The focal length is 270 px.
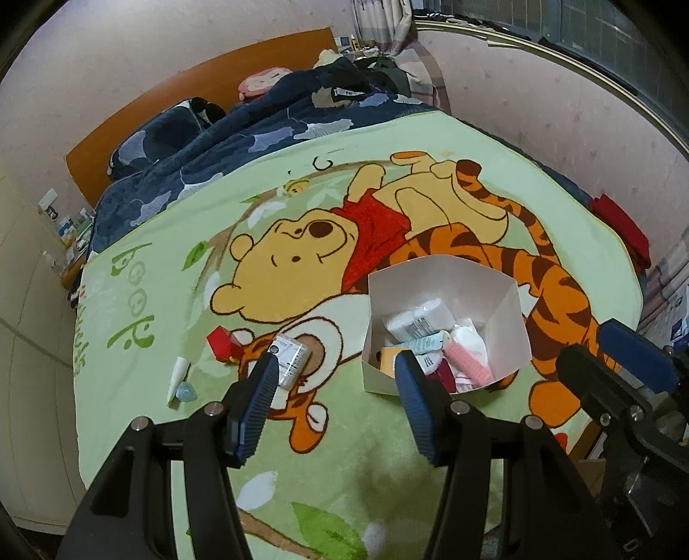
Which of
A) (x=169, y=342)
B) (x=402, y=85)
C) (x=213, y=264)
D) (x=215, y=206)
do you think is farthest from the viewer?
(x=402, y=85)

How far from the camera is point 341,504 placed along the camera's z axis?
29.7 cm

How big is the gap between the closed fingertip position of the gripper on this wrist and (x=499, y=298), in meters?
0.283

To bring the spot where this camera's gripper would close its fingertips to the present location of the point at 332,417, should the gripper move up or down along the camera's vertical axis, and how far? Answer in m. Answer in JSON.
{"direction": "down", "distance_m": 0.166}

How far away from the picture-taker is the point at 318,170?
2.378ft

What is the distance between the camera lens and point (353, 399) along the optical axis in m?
0.391

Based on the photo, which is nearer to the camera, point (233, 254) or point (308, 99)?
point (233, 254)

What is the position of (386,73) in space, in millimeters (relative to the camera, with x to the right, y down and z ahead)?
(283, -1226, 1123)

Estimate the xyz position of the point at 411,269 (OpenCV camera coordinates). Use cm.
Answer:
(9.0, -2.2, 31.6)

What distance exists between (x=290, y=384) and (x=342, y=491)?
0.195 m

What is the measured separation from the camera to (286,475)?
0.335m

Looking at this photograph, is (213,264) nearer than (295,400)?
No

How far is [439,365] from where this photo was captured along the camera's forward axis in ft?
1.154

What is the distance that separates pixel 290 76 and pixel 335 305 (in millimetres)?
1378

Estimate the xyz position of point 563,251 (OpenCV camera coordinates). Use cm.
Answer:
(56.2, -9.0, 47.4)

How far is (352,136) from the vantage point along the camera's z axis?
2.726ft

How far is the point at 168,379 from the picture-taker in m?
0.445

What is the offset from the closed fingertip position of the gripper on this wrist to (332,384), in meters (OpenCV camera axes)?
(-0.007, 0.120, 0.279)

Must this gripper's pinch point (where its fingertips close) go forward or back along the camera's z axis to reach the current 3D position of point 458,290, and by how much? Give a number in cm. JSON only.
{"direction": "forward", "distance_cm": 20.8}

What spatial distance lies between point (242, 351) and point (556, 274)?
2.270 ft

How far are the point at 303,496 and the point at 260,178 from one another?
0.809 meters

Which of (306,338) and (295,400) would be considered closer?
(295,400)

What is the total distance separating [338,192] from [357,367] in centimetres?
44.4

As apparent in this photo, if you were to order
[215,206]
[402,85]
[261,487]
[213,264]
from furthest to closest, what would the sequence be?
[402,85] → [215,206] → [213,264] → [261,487]

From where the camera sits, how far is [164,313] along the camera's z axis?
0.536 metres

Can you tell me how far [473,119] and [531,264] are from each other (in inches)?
48.94

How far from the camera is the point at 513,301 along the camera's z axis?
273 mm
